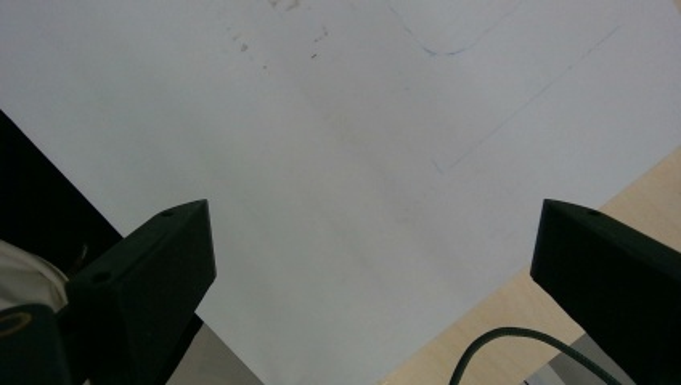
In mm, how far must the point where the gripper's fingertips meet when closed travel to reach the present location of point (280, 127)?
226

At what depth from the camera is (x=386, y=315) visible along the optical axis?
34.7 cm

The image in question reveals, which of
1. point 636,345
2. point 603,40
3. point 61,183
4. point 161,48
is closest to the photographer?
point 636,345

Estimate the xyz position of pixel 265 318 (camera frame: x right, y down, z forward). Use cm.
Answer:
(-7.2, 12.3, 33.9)

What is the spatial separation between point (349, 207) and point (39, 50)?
301 millimetres

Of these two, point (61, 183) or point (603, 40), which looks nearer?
point (603, 40)

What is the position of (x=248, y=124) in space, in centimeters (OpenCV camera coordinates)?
(-8.3, -6.2, 31.7)

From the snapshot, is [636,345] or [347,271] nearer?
[636,345]

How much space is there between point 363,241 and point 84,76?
0.29 metres

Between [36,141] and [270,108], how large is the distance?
0.686 feet

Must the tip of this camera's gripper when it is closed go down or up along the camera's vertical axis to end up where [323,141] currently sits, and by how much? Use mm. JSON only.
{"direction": "up", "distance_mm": 53}

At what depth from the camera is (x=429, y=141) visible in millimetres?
330

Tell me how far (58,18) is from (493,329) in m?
0.51

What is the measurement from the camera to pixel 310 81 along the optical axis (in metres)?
0.32

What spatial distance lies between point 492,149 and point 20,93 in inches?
16.83

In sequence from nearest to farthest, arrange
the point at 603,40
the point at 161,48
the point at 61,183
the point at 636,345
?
the point at 636,345 → the point at 161,48 → the point at 603,40 → the point at 61,183

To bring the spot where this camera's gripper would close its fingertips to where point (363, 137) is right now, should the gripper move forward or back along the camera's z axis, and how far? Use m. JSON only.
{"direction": "forward", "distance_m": 0.213}

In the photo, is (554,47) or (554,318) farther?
(554,318)

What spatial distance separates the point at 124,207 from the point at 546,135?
40.5 cm

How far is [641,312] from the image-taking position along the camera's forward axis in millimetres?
67

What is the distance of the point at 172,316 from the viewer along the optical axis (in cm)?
7.3

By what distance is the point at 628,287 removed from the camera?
0.227 ft

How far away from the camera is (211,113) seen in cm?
31.4

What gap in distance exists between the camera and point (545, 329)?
1.229ft

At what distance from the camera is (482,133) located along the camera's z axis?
0.33 m

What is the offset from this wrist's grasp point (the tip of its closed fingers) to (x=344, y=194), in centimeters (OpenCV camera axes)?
(-0.4, -0.4, 21.8)

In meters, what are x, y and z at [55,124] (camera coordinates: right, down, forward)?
(-0.251, -0.060, 0.306)
